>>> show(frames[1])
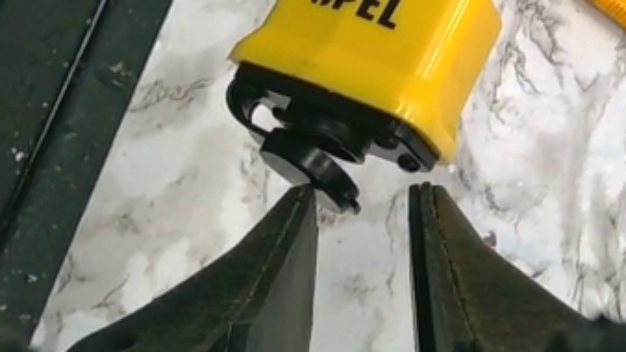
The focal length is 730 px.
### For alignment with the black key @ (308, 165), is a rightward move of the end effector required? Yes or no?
no

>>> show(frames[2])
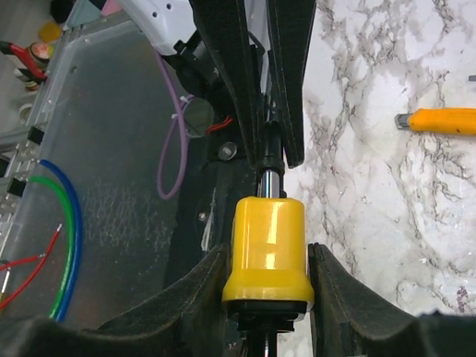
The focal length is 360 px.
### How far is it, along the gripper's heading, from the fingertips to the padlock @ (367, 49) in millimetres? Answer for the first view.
16 millimetres

